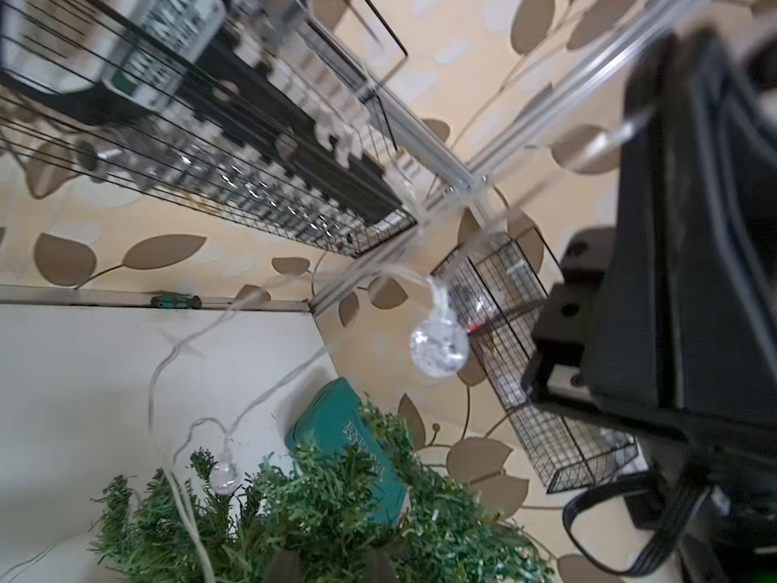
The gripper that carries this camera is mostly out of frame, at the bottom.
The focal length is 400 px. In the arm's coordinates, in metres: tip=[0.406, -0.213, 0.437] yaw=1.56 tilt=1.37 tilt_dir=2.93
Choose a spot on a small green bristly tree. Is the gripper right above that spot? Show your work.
Small green bristly tree: at (449, 548)
Spot straight below the gripper: below the picture
Offset right in the picture ~ 0.113 m
Offset up in the picture ~ 0.045 m
Picture right, in the arm's axes = (cos(yaw), sin(yaw)) = (cos(1.56), sin(1.56)) = (0.011, 1.000)
Picture up, in the arm's axes = (-sin(yaw), cos(yaw)) = (-1.000, 0.011)
Move = offset right * picture right + offset up * picture up = 0.113 * (0.011, 1.000) + 0.045 * (-1.000, 0.011) = (-0.044, 0.113) m
New position = tip + move = (0.406, -0.213) + (-0.044, 0.113) = (0.362, -0.100) m
Distance to move = sqrt((-0.044)**2 + 0.113**2) = 0.121 m
Lined up (within 0.02 m)? 0.121 >= 0.02, so no
